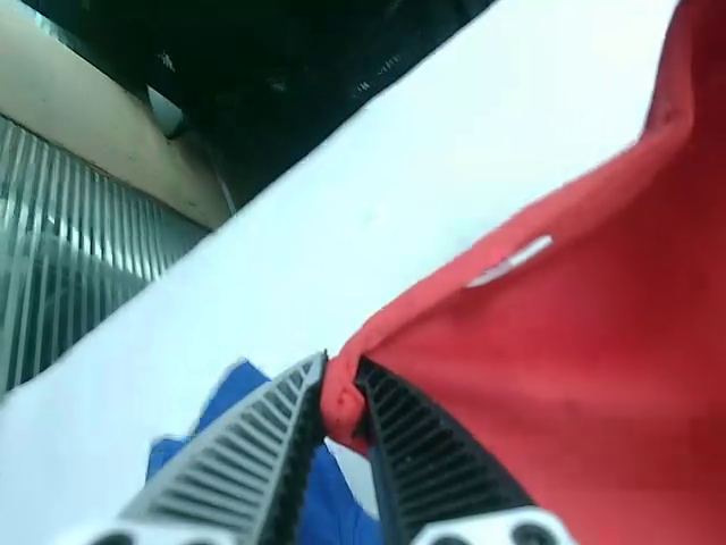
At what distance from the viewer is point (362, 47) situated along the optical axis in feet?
2.454

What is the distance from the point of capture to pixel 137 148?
1.086 metres

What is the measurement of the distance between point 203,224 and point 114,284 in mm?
288

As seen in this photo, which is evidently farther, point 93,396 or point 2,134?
point 2,134

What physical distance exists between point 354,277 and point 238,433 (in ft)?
0.987

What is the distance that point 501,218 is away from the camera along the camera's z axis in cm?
35.3

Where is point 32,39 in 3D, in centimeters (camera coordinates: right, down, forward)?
(-64.2, -45.2, 98.7)

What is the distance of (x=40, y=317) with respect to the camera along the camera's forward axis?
29.75 inches

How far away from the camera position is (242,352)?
1.395ft

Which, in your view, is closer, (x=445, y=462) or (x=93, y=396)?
(x=445, y=462)

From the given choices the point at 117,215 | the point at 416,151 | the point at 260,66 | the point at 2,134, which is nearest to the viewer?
the point at 416,151

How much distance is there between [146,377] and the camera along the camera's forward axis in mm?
475

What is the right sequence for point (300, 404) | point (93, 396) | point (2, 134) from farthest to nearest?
point (2, 134) → point (93, 396) → point (300, 404)

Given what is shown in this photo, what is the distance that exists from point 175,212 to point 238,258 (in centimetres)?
68.4

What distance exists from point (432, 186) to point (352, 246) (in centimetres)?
8.0

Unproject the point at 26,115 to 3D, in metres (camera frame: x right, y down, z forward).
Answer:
(-0.574, -0.268, 0.872)

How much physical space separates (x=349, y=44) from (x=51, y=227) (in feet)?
1.859

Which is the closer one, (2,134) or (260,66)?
(260,66)

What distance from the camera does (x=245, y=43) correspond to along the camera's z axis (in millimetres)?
687

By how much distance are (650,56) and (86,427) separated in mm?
562

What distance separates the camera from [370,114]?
1.563 feet

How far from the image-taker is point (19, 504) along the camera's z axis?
1.614 ft

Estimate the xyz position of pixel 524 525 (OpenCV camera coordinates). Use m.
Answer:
(0.023, 0.036, 0.074)
